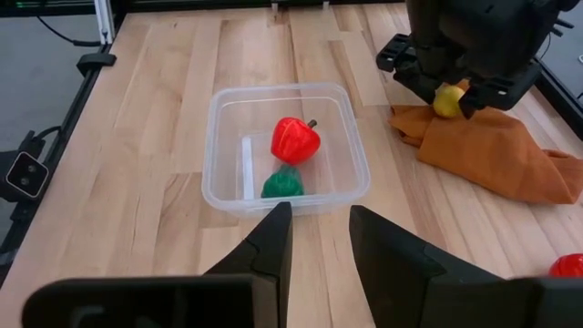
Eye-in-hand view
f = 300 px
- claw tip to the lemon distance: 38.7 cm
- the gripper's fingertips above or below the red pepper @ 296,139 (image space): below
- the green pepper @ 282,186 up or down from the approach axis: down
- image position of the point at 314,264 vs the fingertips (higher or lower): lower
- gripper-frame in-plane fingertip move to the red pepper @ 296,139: left 0.4 cm; down 3.8 cm
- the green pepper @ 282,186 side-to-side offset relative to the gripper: left 1.9 cm
